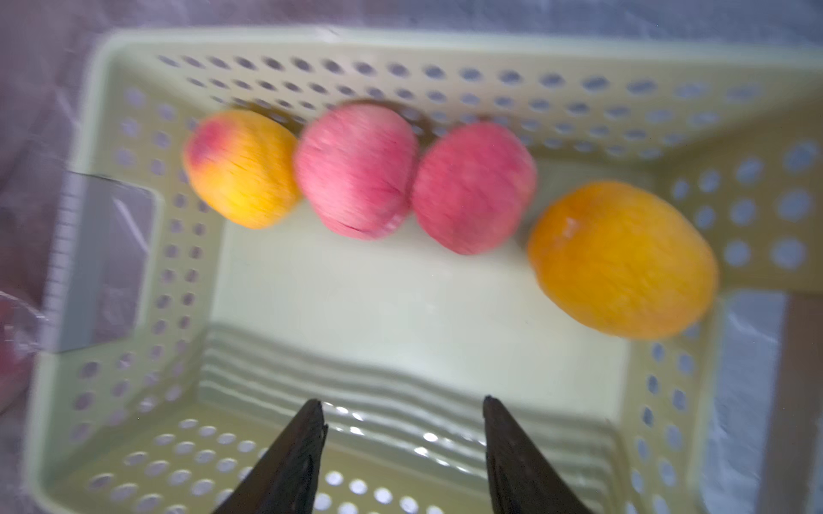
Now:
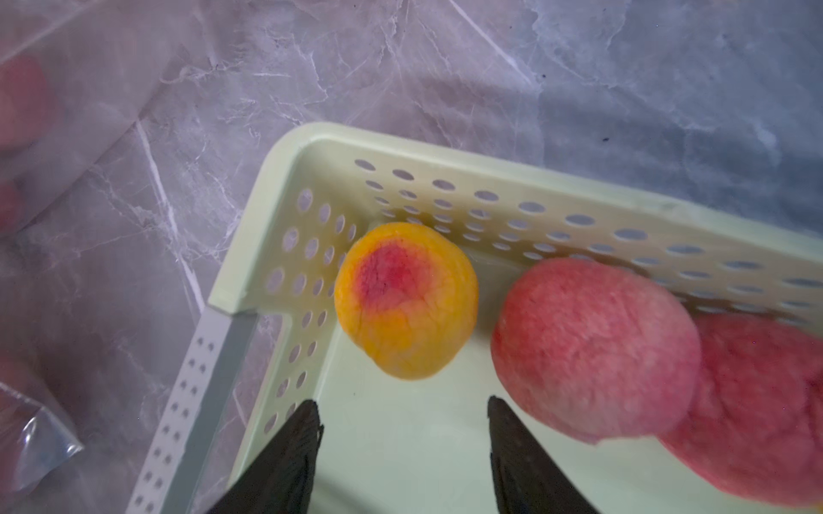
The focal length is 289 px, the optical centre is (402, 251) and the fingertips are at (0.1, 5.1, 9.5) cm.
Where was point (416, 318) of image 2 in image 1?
[221, 163]
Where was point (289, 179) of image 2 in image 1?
[109, 78]
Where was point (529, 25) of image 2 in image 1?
out of view
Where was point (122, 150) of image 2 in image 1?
[50, 116]
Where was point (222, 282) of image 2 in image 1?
[74, 155]
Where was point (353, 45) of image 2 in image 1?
out of view
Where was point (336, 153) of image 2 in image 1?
[141, 53]
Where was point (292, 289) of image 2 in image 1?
[151, 170]
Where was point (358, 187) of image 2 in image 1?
[188, 87]
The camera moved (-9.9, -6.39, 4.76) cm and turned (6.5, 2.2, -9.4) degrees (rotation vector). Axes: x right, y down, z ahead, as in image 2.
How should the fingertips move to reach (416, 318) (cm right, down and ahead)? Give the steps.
In image 1: (221, 163)
Lens distortion: small
Without the rotation = (221, 163) rotated by (-6.5, -2.2, 9.4) degrees = (226, 167)
Shift in x = 226 - 416 = -190 px
Pixels from centre = 226 - 402 = -176 px
Depth = (focal length * move right - pixels from centre * move ahead) / shift = (289 * (-9.9) - (-176) * 4.76) / (-190) = (-2861.1 - (-837.76)) / (-190) = -2023.34 / (-190) = 10.6 cm
Right of the camera ~ 0.5 cm
Down from the camera ~ 2.3 cm
From the fingertips = (right, down, depth) - fingertips = (0.5, 2.3, 10.6) - (0.1, 5.1, 9.5) = (0.4, -2.8, 1.1) cm
If I closed now, would that point be between the fingertips? no
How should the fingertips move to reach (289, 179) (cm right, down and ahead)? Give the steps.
In image 1: (109, 78)
Lens distortion: small
Without the rotation = (109, 78) rotated by (-6.5, -2.2, 9.4) degrees = (136, 71)
Shift in x = 136 - 289 = -153 px
Pixels from centre = 136 - 402 = -266 px
Depth = (focal length * move right - pixels from centre * move ahead) / shift = (289 * (-9.9) - (-266) * 4.76) / (-153) = (-2861.1 - (-1266.16)) / (-153) = -1594.94 / (-153) = 10.4 cm
Right of the camera ~ -4.1 cm
Down from the camera ~ -2.4 cm
From the fingertips = (right, down, depth) - fingertips = (-4.1, -2.4, 10.4) - (0.1, 5.1, 9.5) = (-4.2, -7.5, 0.9) cm
If I closed now, would that point be between the fingertips? no
